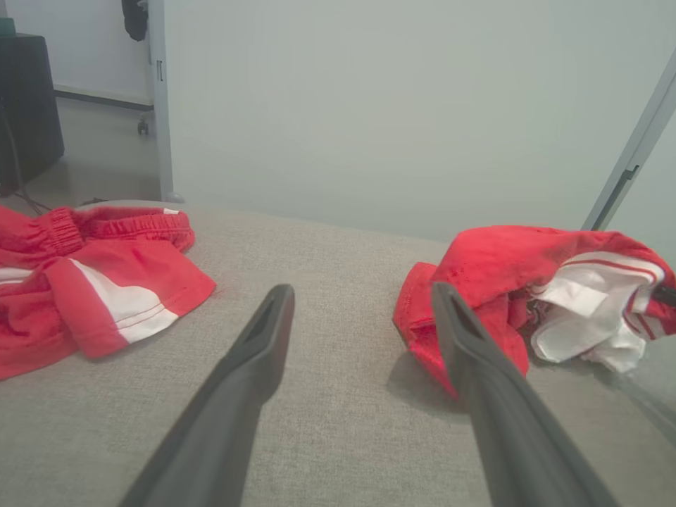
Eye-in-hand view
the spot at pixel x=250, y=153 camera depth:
69.2 cm
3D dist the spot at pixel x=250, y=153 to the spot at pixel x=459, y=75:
41.8 cm
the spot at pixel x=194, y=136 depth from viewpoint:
67.8 cm
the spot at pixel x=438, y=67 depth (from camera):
60.4 cm
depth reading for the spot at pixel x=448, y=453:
21.3 cm
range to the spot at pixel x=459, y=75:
61.0 cm
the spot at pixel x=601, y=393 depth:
26.9 cm
